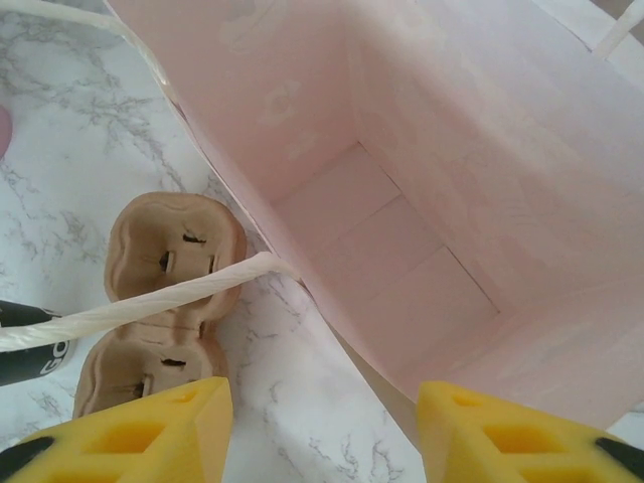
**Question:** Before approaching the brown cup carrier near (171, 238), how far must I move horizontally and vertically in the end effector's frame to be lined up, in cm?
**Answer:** Left: 14.0 cm and down: 7.4 cm.

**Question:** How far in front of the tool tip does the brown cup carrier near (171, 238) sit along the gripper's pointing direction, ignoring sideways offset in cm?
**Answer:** 25.9 cm.

